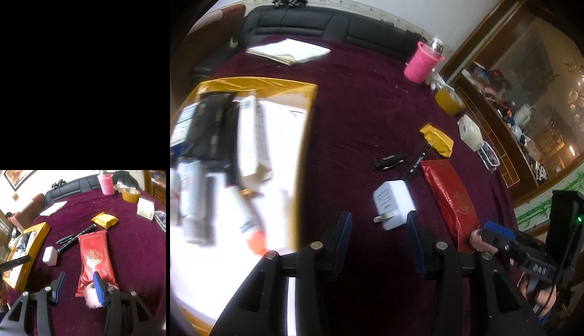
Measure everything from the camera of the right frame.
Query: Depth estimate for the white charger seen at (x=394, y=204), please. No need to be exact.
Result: roughly 6 inches
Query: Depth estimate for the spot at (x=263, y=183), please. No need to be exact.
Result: roughly 5 inches
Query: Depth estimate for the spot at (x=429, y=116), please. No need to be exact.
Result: roughly 15 inches
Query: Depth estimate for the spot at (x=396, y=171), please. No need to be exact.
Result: roughly 9 inches
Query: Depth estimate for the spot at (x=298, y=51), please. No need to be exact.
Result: roughly 11 inches
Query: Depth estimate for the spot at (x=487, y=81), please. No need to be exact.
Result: roughly 37 inches
